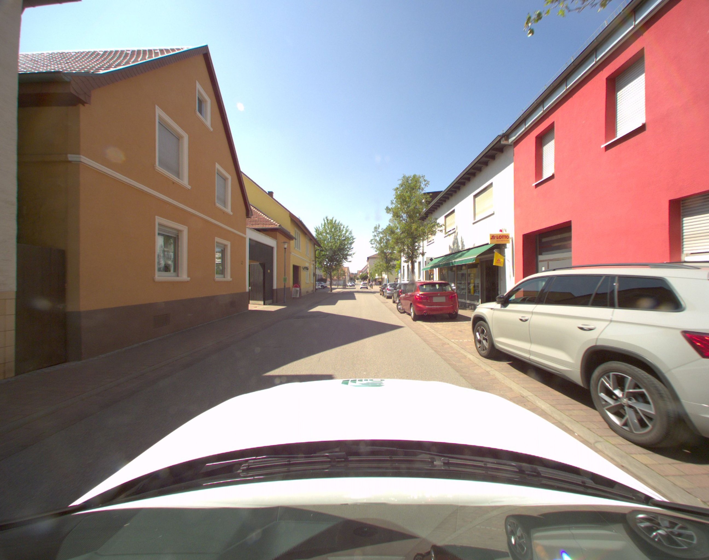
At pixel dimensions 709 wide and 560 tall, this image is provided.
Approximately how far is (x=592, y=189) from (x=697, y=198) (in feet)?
6.99

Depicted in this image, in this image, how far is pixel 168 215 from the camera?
7.95 metres

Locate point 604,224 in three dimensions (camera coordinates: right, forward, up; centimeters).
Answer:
(586, 633, 128)

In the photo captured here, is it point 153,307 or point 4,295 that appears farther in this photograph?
point 153,307

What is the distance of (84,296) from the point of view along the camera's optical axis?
5.36 metres

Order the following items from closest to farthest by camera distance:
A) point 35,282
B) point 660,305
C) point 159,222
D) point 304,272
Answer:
point 660,305 → point 35,282 → point 159,222 → point 304,272

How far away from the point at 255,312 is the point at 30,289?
7.51 meters

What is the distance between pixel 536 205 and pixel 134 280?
12.0 meters

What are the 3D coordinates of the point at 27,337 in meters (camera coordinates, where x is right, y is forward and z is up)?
(-5.72, 4.56, -1.01)

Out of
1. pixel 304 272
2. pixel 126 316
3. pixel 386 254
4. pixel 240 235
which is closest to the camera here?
pixel 126 316

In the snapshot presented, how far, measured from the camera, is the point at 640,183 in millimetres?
5540

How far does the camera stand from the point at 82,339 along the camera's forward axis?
208 inches

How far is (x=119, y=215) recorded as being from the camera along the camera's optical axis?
6.20m

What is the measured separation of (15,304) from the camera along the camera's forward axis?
172 inches

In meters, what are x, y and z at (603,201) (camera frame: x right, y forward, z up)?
(5.88, 6.39, 1.83)

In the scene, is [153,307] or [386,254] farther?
[386,254]

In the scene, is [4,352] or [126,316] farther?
[126,316]

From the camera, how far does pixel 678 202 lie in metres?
5.06

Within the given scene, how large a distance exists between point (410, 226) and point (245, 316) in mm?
9161

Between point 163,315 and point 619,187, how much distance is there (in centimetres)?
1210

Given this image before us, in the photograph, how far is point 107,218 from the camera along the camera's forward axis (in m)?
5.91

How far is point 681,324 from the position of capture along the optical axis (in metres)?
2.10

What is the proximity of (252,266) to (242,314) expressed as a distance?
316 inches
